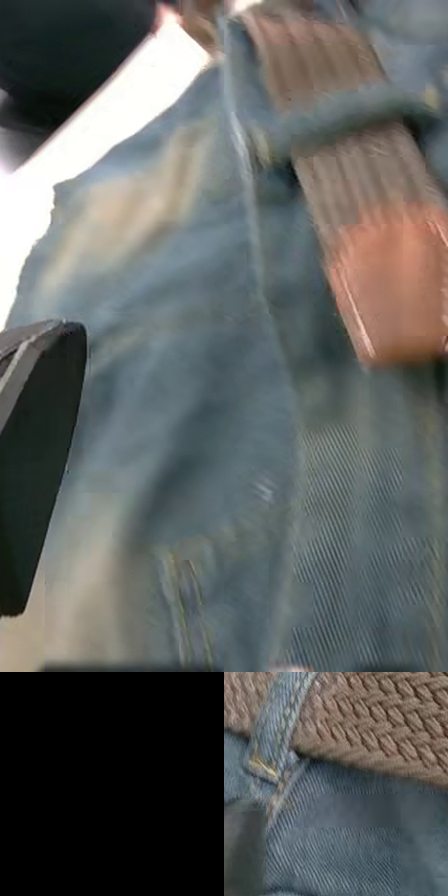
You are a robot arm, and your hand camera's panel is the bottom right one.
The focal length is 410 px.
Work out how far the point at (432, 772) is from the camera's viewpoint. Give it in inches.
4.0 in, roughly.
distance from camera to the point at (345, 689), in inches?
4.3 in or so.
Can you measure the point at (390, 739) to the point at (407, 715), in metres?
Somewhere around 0.008 m.
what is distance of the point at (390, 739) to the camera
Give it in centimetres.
The camera is 10.4 cm from the point at (390, 739).
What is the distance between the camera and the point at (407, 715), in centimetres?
10.5 cm, roughly.
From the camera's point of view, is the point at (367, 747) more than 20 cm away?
No.
